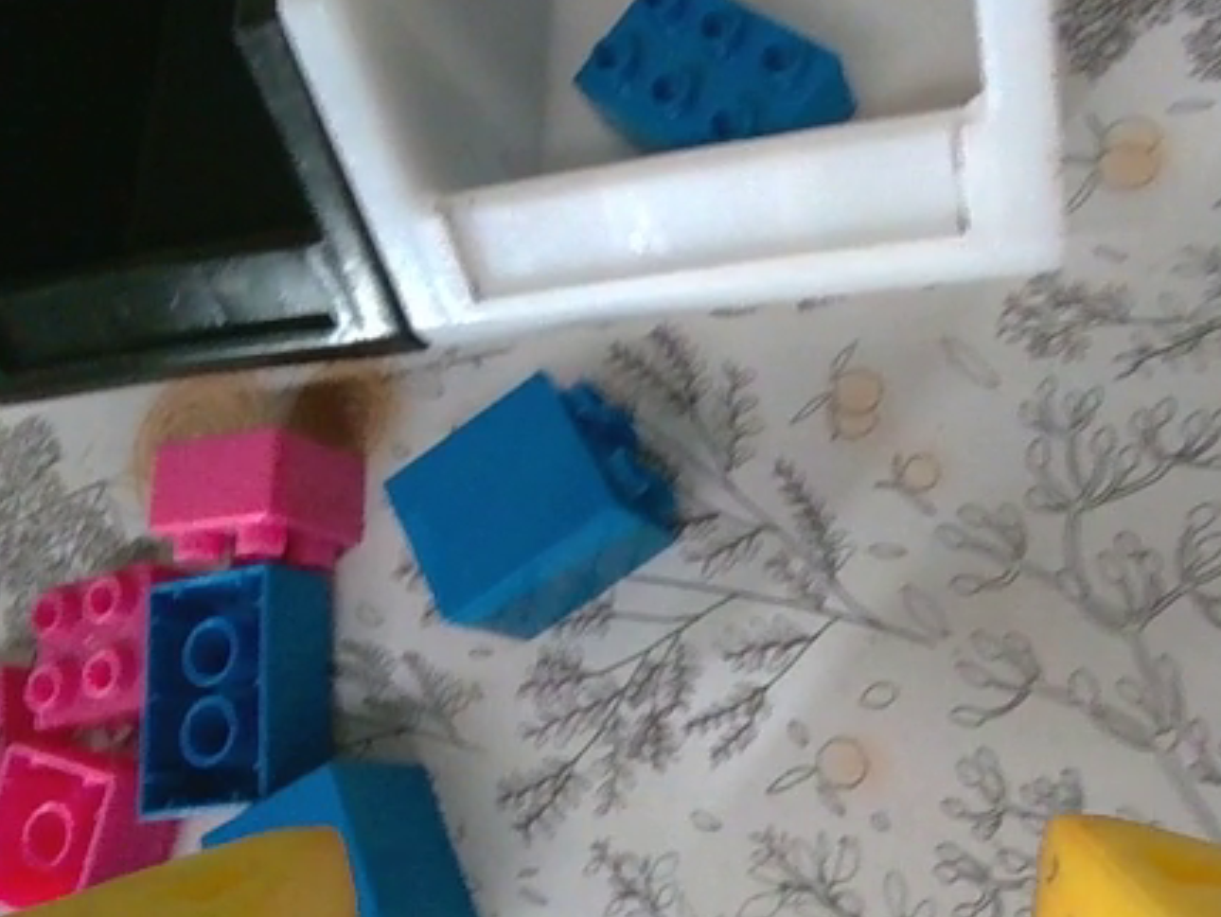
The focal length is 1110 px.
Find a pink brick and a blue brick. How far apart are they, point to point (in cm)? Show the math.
Pink brick: pixel (265, 492), depth: about 21.9 cm
Blue brick: pixel (239, 640), depth: about 22.5 cm
Gap across the image: about 3.1 cm
Depth gap = 22.5 - 21.9 = 0.6 cm
Distance = sqrt(gap across the image^2 + depth gap^2) = sqrt(3.1^2 + 0.6^2) = 3.2 cm
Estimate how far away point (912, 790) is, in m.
0.193
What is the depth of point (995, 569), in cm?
19.8
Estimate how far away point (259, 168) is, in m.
0.281
